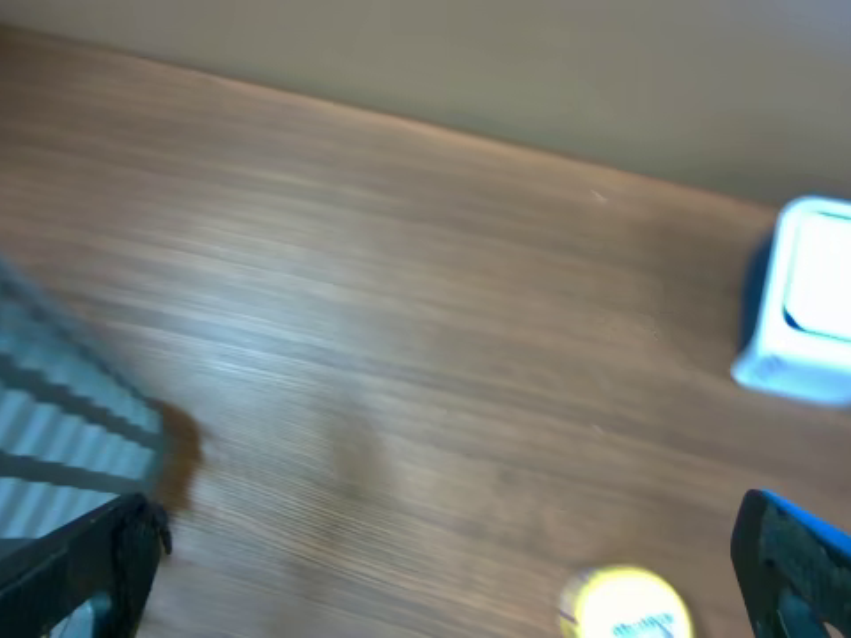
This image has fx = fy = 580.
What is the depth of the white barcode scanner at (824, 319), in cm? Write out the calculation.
Real size ≈ 14.5 cm
Endpoints: (808, 402), (847, 203)
Size in pixels = sqrt((847 - 808)^2 + (402 - 203)^2) = 203 px
Distance = focal length * real size / size in pixels = 580 * 14.5 / 203 = 41.4 cm
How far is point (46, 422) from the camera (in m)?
0.267
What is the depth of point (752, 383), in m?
0.430
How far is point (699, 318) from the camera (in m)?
0.462
